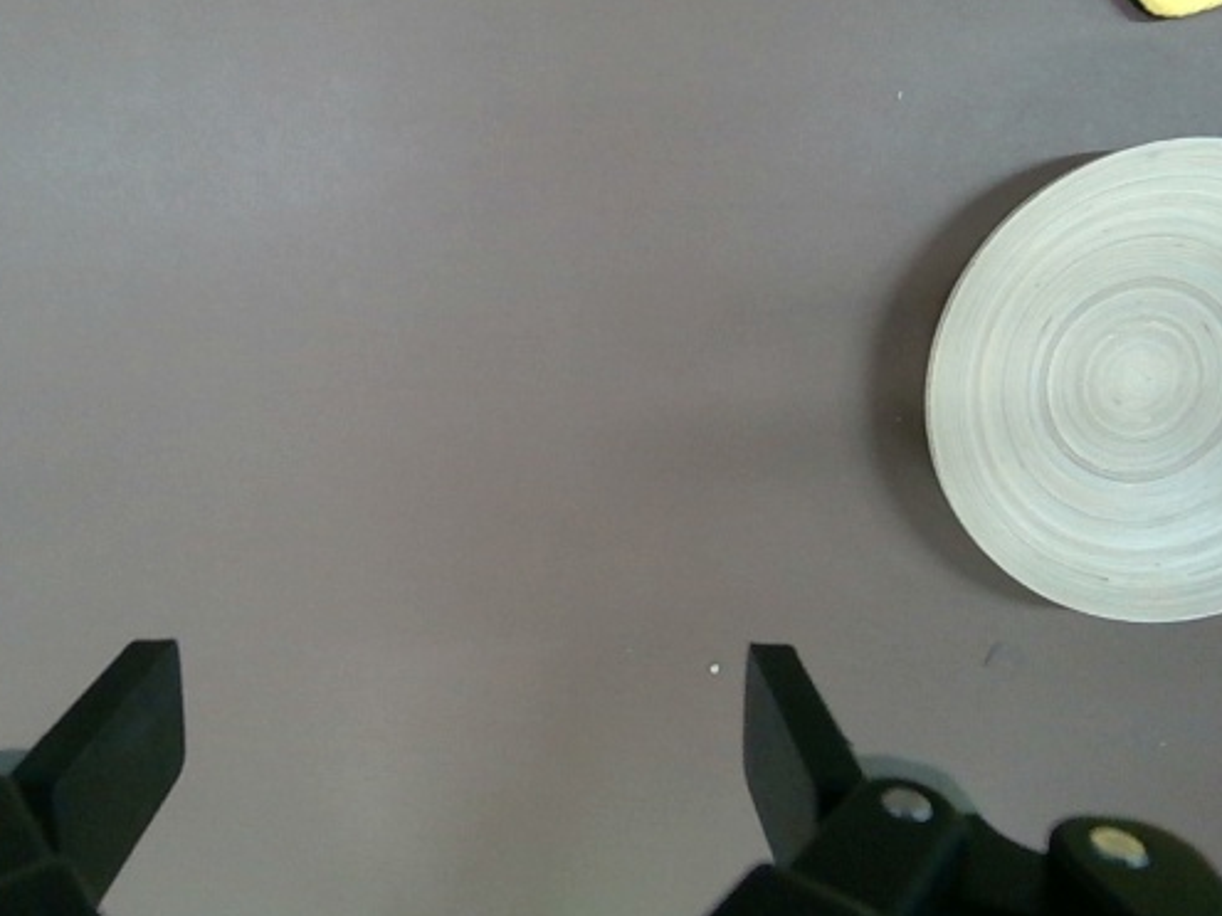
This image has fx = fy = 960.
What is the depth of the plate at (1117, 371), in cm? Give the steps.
True size ≈ 28.8 cm
Edge pixels: (1115, 154), (1115, 618)
Size in pixels = 618 - 154 = 464 px
Depth = focal length × true size / size in pixels = 960 × 28.8 / 464 = 59.6 cm
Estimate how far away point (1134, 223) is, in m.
0.575
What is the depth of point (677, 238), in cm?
60.5
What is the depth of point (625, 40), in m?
0.590
